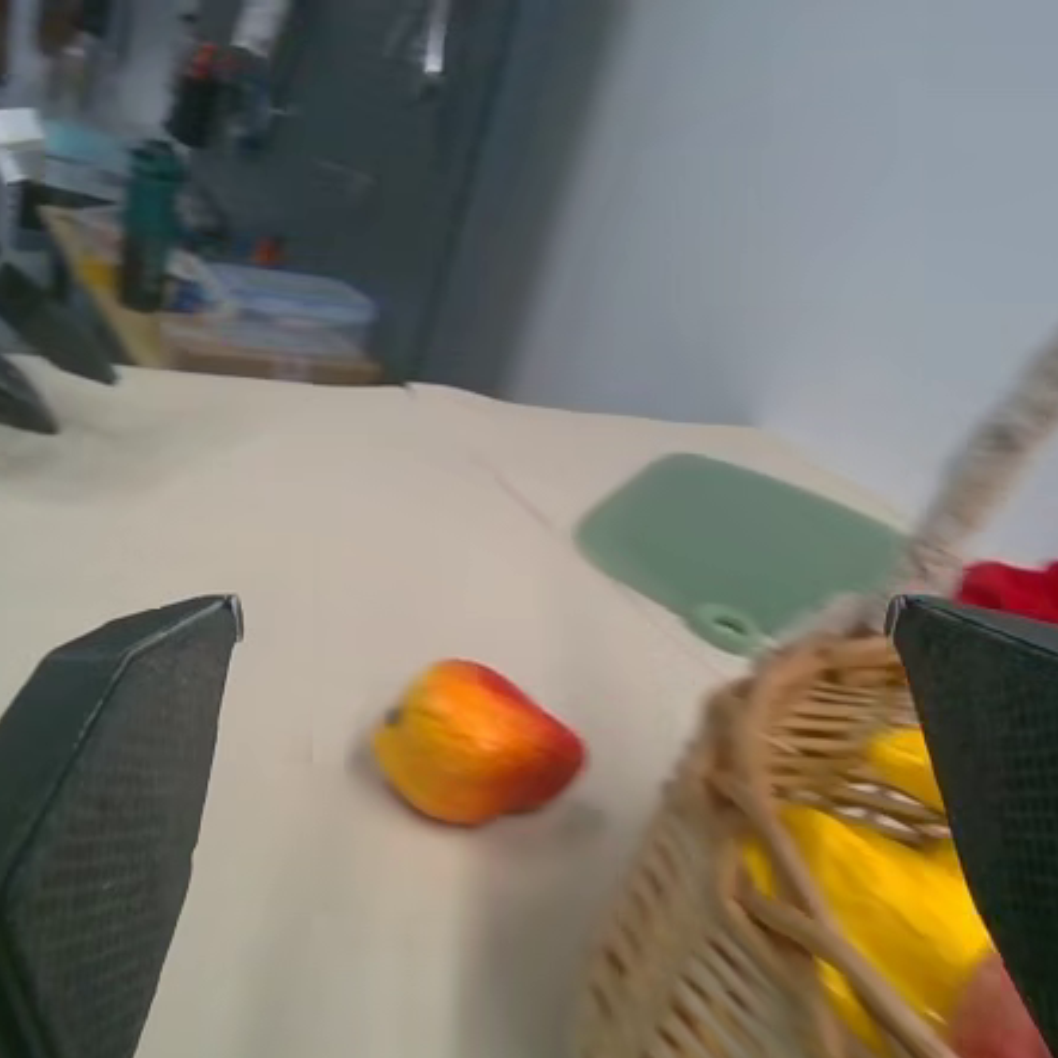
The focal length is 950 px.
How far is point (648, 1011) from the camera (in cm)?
20.4
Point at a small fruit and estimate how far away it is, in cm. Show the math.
Location: (476, 741)
Edges: (399, 697), (539, 806)
Span in pixels = sqrt((539 - 399)^2 + (806 - 697)^2) = 177 px
Real span ≈ 6.0 cm
Distance = focal length * real span / span in pixels = 950 * 6.0 / 177 = 32.2 cm
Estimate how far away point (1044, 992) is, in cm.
7.5
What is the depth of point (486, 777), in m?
0.30
